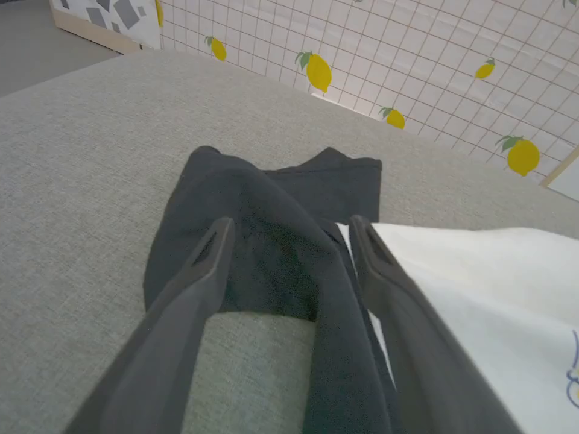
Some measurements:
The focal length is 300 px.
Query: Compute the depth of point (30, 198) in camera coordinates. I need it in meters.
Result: Roughly 0.184 metres
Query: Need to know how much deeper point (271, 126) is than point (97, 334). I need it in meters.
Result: Roughly 0.153 metres
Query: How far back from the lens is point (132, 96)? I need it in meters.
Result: Roughly 0.285 metres
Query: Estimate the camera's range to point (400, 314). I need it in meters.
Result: Roughly 0.073 metres
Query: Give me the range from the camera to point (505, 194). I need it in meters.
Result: Roughly 0.301 metres
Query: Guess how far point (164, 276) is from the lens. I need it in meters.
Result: Roughly 0.159 metres
